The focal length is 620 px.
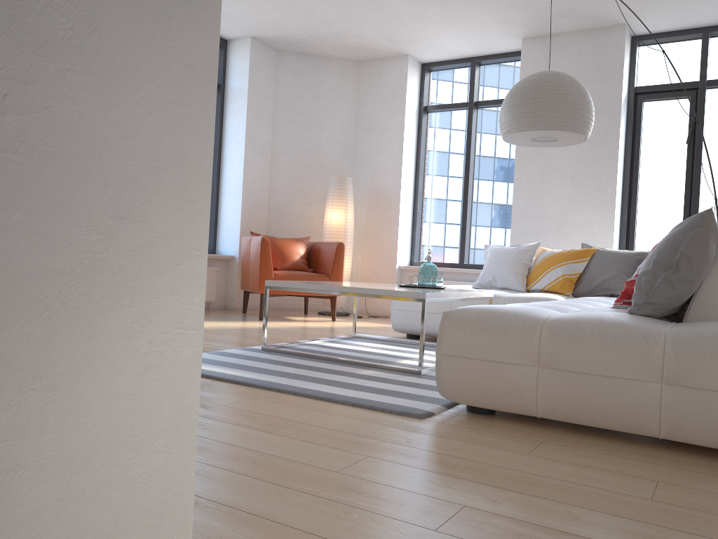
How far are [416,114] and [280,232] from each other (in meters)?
2.11

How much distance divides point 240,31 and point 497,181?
3248 millimetres

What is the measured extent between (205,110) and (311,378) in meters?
2.32

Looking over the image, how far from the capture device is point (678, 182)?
6.05m

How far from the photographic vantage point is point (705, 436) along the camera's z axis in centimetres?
201

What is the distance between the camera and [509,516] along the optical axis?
1.46 m

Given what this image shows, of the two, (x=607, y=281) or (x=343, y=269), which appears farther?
(x=343, y=269)

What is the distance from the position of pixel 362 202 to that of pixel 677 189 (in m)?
3.33

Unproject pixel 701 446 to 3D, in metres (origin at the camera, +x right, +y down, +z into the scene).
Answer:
(1.21, 0.62, 2.19)

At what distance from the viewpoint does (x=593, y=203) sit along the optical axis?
6.01m

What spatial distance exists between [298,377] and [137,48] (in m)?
2.43

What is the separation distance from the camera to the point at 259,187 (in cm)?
704

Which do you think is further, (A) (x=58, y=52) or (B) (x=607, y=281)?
(B) (x=607, y=281)

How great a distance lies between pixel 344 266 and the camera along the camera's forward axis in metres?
6.89

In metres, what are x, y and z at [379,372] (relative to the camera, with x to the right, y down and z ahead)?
(0.11, 0.54, 3.28)

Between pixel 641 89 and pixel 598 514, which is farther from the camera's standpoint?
pixel 641 89

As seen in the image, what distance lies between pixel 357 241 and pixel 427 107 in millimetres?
1788

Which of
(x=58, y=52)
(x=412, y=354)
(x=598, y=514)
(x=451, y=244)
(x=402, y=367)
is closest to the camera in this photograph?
(x=58, y=52)

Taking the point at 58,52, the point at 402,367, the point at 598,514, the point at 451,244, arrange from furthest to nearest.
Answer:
the point at 451,244 → the point at 402,367 → the point at 598,514 → the point at 58,52

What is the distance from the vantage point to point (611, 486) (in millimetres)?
1711

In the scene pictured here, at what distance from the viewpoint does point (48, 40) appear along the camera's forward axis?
0.61 m

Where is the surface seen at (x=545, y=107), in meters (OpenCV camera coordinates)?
(1.13, -0.99, 3.79)

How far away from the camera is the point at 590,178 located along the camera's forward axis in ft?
19.8
